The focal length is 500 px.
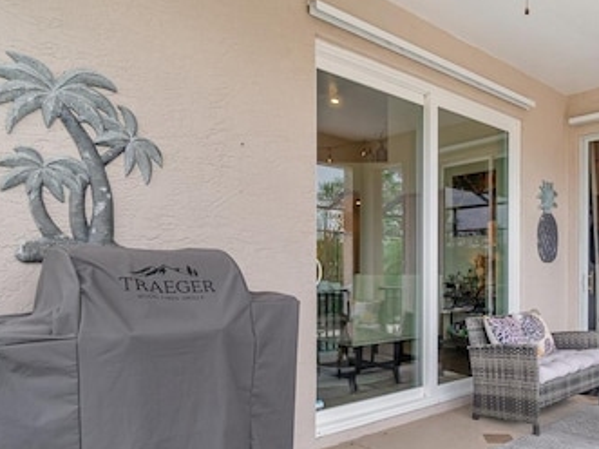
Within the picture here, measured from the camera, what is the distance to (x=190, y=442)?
1.90 meters

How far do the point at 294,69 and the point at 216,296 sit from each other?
1.77 m

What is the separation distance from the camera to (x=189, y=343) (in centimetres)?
192

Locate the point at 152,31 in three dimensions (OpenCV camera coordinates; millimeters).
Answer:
(-712, -971, 2811)

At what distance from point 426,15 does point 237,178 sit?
7.17 feet

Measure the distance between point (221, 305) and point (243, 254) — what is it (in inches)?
36.8

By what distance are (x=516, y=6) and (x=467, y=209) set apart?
5.61 feet

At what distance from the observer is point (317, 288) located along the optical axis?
3365 millimetres

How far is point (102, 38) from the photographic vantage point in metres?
2.68

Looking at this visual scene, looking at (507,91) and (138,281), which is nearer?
(138,281)

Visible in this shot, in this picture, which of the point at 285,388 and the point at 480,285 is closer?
the point at 285,388

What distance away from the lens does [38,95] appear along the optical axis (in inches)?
98.1

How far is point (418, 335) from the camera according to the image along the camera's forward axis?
4.03 metres

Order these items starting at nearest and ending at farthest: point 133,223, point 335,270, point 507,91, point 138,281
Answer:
point 138,281, point 133,223, point 335,270, point 507,91

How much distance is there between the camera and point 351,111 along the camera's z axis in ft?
12.7

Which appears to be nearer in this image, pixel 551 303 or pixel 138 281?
pixel 138 281

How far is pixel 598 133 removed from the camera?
5.25 meters

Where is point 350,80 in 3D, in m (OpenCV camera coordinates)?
(0.40, -1.03, 3.71)

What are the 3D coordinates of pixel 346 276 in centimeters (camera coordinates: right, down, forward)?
(38, 40, 374)

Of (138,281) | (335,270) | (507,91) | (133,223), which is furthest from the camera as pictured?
(507,91)

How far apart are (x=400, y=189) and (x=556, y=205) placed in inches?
88.3

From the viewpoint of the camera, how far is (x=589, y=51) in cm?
437

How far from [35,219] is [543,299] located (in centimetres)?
463
